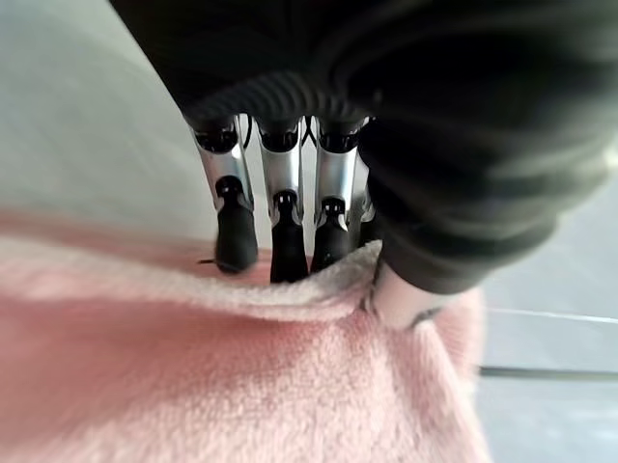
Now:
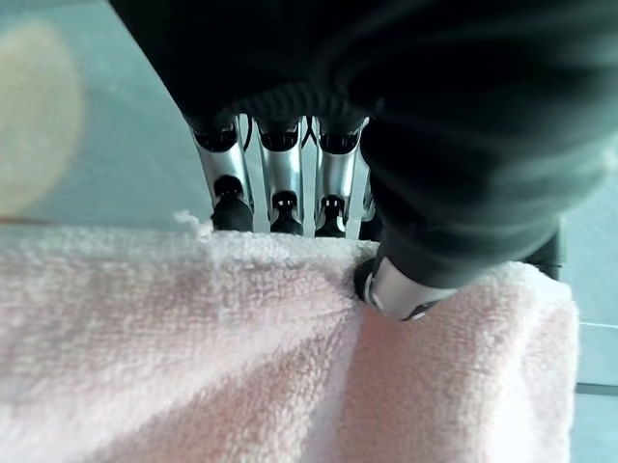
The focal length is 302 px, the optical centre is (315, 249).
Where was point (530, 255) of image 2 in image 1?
hidden
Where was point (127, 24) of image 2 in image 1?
on the gripper
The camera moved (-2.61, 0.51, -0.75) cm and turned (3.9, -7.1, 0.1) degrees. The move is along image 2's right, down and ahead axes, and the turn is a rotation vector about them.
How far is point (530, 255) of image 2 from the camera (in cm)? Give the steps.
Match in image 1: hidden, so can't triangulate
Depth ≈ 21.5 cm
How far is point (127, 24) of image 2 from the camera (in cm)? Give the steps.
Match in image 1: it moves with the camera, so can't triangulate
Depth ≈ 6.5 cm
